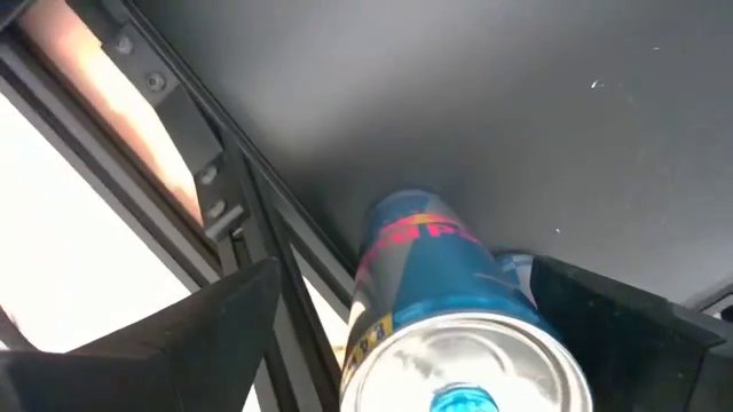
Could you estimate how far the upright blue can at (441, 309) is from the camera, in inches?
3.0 inches
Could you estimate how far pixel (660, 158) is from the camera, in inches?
7.5 inches
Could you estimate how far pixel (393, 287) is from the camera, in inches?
3.7 inches
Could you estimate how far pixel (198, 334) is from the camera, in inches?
2.6 inches
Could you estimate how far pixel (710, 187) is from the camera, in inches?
7.6 inches
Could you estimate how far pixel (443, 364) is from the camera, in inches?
3.0 inches
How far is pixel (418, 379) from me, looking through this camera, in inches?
3.1 inches
